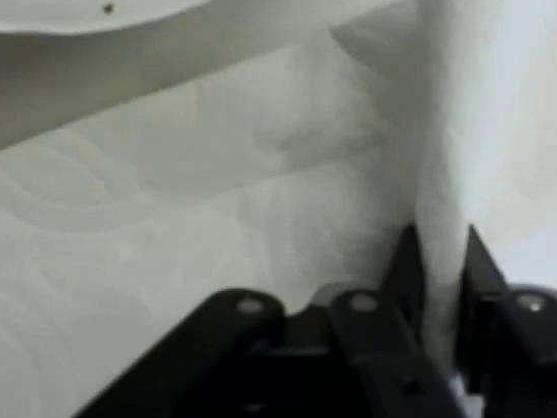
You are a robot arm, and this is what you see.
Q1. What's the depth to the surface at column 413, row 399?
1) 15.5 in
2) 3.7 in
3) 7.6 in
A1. 2

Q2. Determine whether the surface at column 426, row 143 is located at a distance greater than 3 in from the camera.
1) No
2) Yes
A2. 2

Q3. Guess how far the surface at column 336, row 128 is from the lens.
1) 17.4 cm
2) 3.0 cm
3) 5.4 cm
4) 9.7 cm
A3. 1

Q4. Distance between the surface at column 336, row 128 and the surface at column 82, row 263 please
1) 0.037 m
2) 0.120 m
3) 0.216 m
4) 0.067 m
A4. 4

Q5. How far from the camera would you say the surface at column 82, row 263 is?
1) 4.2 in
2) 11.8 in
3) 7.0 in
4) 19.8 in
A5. 3

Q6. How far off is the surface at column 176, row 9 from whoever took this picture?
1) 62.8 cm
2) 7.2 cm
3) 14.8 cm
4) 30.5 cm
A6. 3

